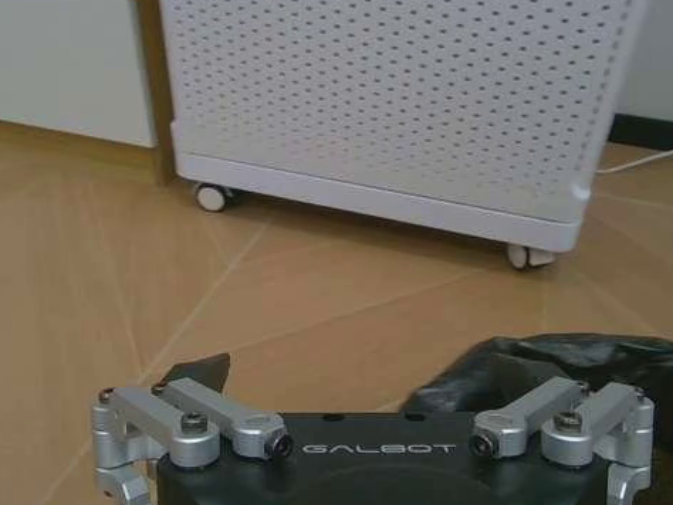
- Depth estimate for the point at x=216, y=199, please.
- Around 83.3 cm
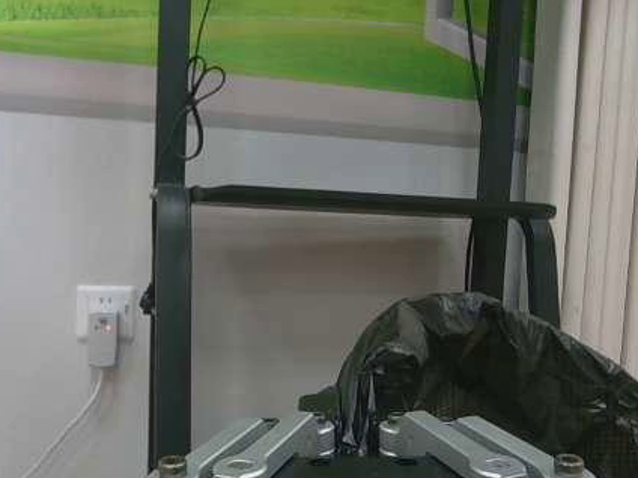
- Depth estimate for the point at x=568, y=86, please.
- Around 96.5 cm
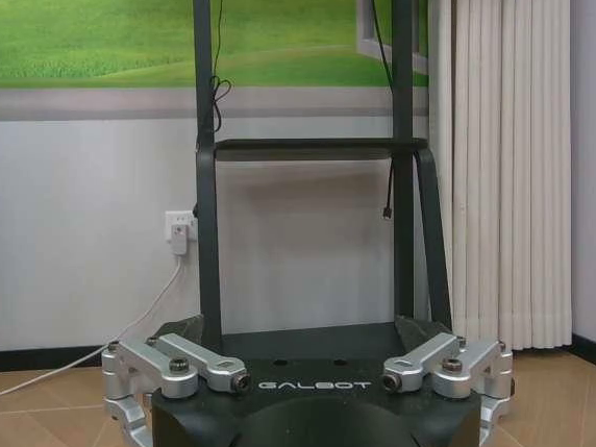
- Depth estimate for the point at x=170, y=47, please.
- Around 109.8 cm
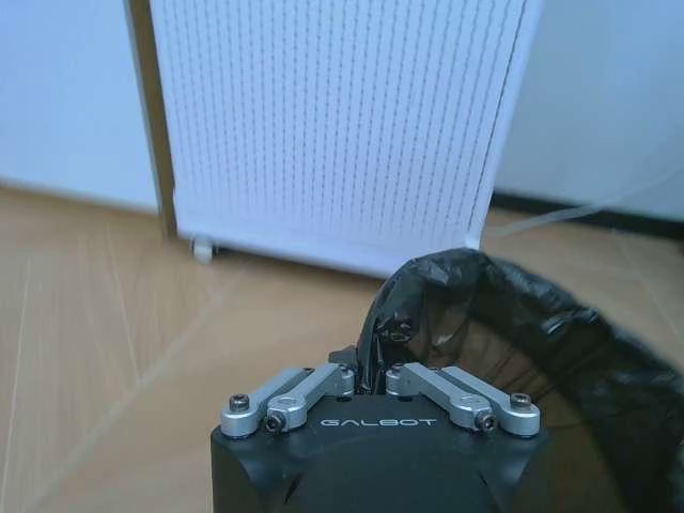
- Depth estimate for the point at x=263, y=166, please.
- Around 70.0 cm
